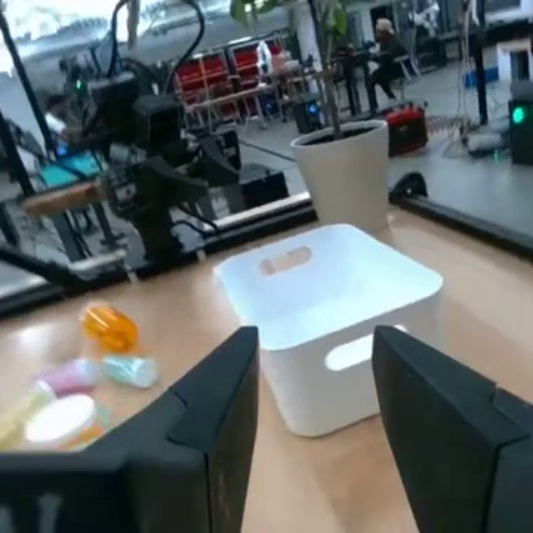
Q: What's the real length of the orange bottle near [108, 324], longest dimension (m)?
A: 0.072
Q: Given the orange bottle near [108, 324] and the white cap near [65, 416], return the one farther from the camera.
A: orange bottle
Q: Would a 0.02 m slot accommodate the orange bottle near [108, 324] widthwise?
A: nope
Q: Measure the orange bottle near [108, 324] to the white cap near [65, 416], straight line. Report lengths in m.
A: 0.211
